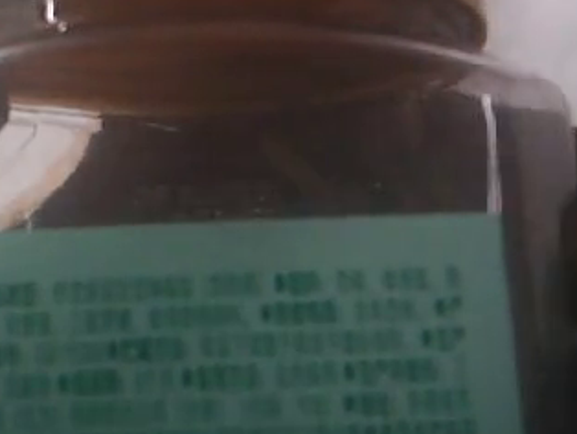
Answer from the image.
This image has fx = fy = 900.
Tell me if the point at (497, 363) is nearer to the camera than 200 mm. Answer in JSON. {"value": true}
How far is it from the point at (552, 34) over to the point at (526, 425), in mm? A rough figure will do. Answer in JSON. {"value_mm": 533}
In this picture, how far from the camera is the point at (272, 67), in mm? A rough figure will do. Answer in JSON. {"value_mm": 81}
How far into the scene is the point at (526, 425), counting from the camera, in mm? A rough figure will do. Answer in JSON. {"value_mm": 79}
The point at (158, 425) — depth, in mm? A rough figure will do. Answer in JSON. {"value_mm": 73}
